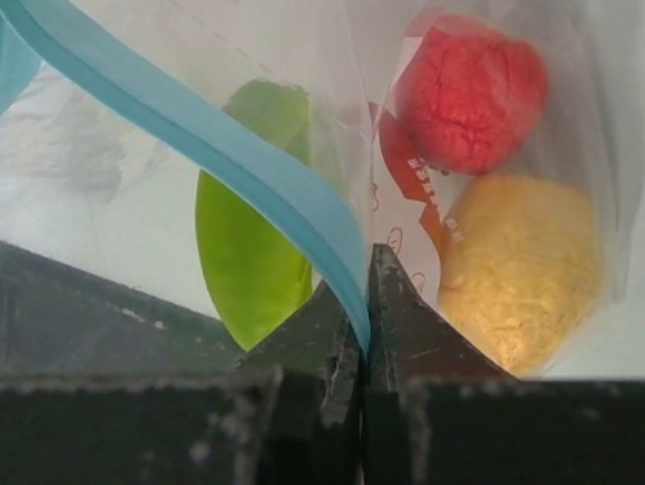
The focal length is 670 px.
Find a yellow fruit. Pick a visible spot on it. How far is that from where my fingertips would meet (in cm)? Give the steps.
Where the fingertips would meet: at (367, 258), depth ≈ 14.9 cm
Yellow fruit: at (525, 257), depth ≈ 26.8 cm
Forward = object depth − fingertip depth = 26.8 − 14.9 = 11.9 cm
Right of the fingertips ≈ 6.3 cm
Down from the fingertips ≈ 1.3 cm
Total distance = √(forward² + right² + down²) = √(11.9² + 6.3² + 1.3²) = 13.5 cm
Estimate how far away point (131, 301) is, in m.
0.44
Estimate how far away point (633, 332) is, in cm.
30.4
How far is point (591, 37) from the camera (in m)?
0.30
